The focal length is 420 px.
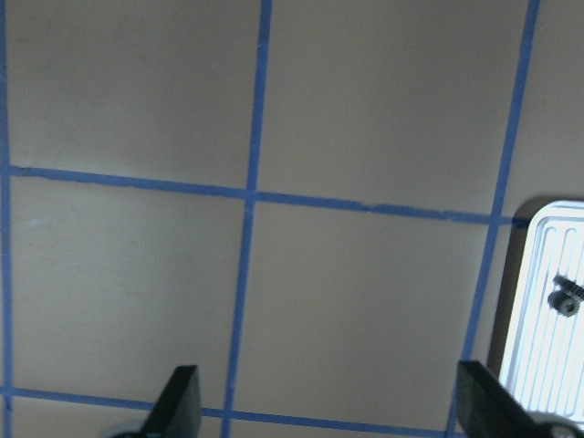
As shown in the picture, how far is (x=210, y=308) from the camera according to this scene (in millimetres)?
434

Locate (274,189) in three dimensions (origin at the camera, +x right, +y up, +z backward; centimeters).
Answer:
(-1.9, 2.9, -40.8)

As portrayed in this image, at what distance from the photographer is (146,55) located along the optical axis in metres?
0.385

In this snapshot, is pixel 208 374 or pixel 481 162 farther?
pixel 208 374

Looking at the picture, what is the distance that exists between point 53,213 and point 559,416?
566mm

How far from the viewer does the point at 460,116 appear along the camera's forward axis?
15.48 inches

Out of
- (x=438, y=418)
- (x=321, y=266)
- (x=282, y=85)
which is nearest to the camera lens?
(x=282, y=85)

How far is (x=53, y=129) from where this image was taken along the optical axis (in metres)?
0.399

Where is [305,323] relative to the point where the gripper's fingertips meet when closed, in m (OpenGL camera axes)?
(0.000, -0.050, -0.276)

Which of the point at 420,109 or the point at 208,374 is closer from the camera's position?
the point at 420,109

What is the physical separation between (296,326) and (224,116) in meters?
0.220

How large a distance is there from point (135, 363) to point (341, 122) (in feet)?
1.068

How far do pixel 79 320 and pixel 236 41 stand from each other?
320 mm

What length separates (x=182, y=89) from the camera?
1.282ft

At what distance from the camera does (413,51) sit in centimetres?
38.2

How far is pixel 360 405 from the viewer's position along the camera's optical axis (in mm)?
454

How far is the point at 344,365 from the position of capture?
0.445 metres

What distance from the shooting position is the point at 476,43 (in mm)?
380

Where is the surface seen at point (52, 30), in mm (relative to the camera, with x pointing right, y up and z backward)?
(-218, 170, -381)

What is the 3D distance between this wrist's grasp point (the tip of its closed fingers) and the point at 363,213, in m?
0.266

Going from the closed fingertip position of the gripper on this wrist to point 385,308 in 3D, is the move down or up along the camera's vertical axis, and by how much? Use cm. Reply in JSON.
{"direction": "down", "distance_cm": 3.4}

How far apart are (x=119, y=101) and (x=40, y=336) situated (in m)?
0.258

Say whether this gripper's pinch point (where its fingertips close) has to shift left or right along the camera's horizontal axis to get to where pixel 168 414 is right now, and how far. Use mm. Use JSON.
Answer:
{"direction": "left", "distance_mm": 45}

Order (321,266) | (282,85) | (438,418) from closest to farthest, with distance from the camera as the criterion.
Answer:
(282,85)
(321,266)
(438,418)

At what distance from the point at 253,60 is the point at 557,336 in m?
0.409

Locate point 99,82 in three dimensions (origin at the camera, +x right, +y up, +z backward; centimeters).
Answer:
(-17.9, 12.6, -39.0)
